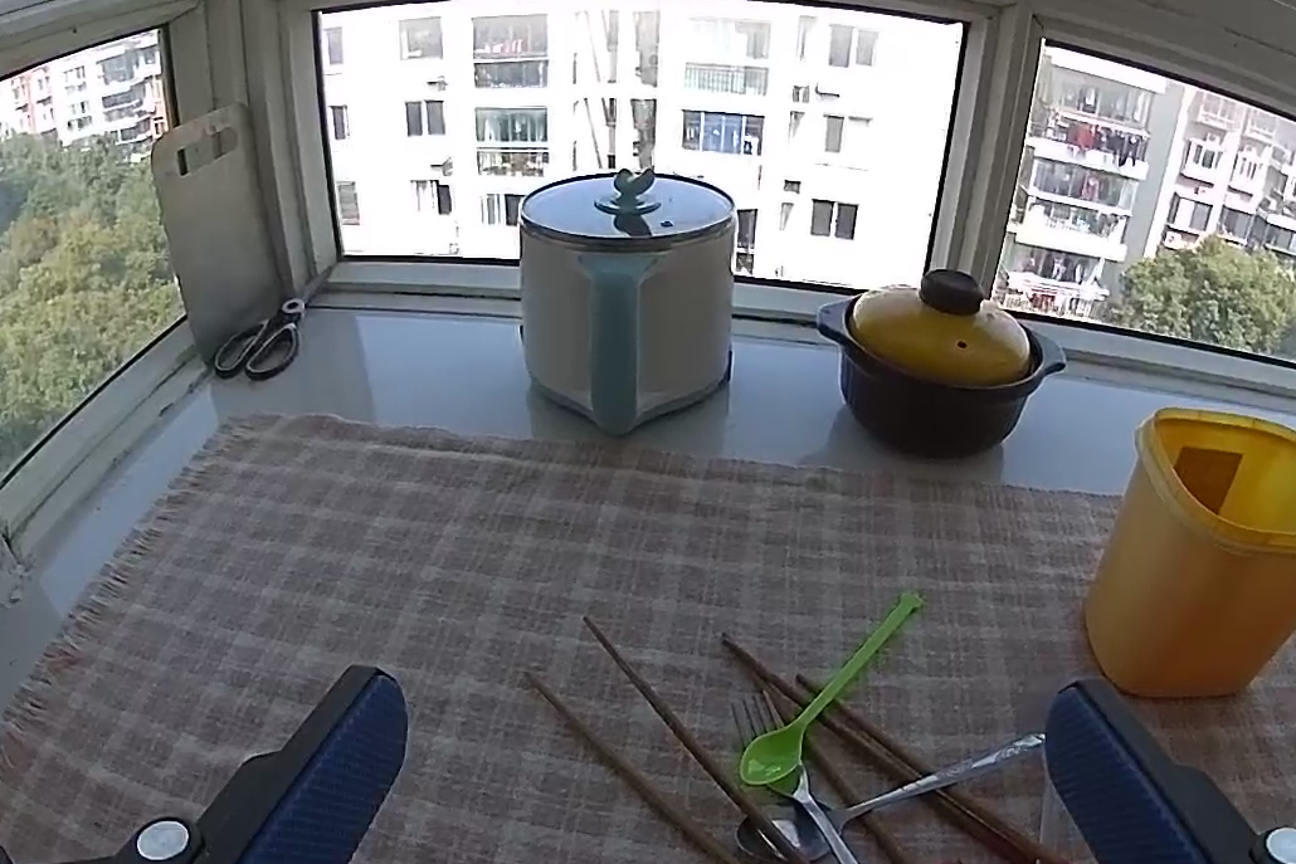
Prompt: The yellow-lidded dark casserole located at <943, 370> and the yellow plastic container located at <1219, 546>: which is further from the camera?
Response: the yellow-lidded dark casserole

Prompt: Measure the width of the white-blue pot located at <628, 294> from the image. A rough figure will do.
Response: 16 centimetres

Prompt: Compare the metal fork located at <842, 848> with the white-blue pot located at <628, 294>: which one is closer to the camera?
Response: the metal fork

Prompt: If you measured from the camera, would the metal spoon located at <917, 785> or the cutting board located at <213, 219> be closer?
Response: the metal spoon

Prompt: How far is the checked cloth located at <414, 571> located from the cutting board located at <213, 219>? A rough figure will do.
Response: 44 centimetres

Prompt: the green plastic spoon located at <817, 709> vs the checked cloth located at <414, 571>, which is further away
Response: the checked cloth

